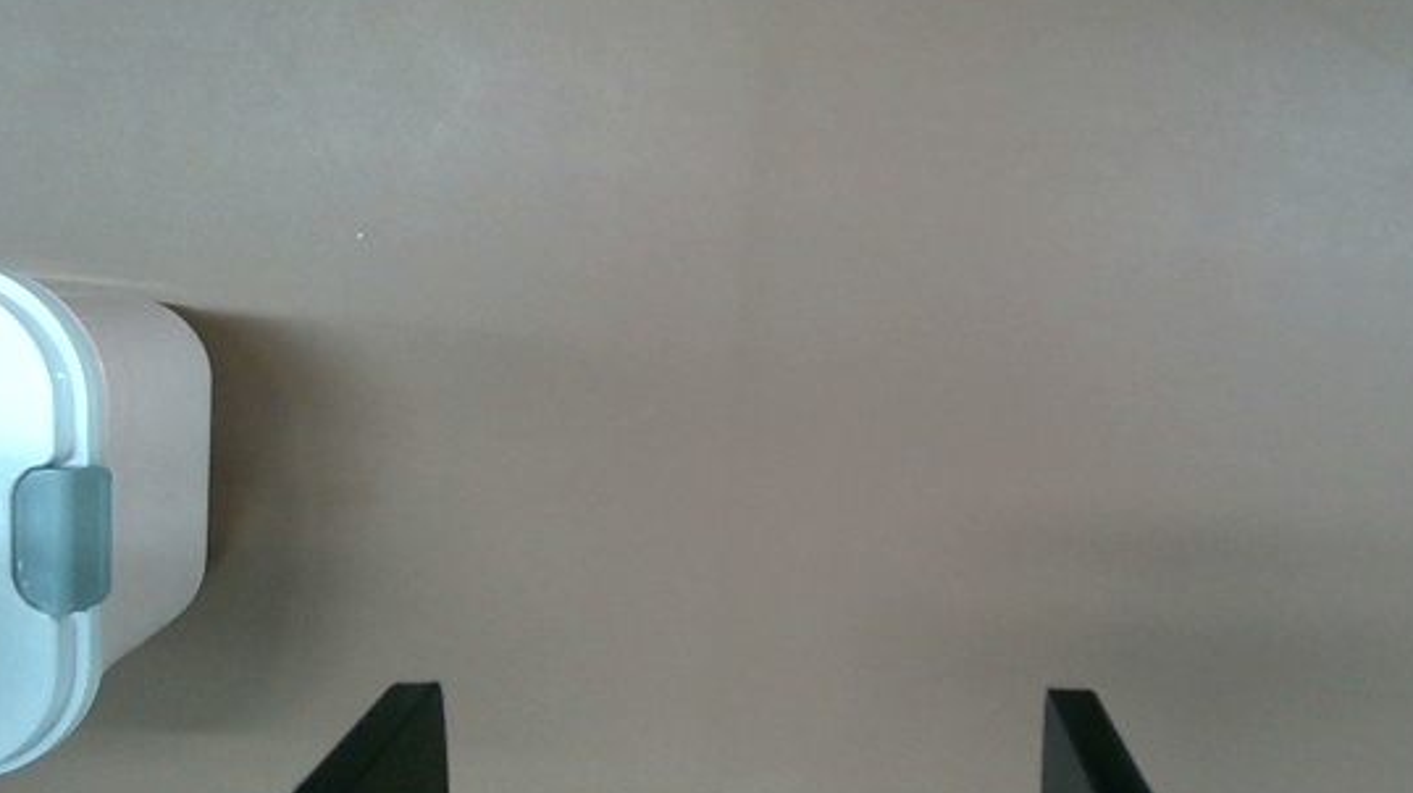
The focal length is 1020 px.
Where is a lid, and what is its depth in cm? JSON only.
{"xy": [43, 484], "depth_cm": 44.3}
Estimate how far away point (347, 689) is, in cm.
61.0
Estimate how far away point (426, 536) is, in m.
0.603
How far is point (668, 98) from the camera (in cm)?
58.5
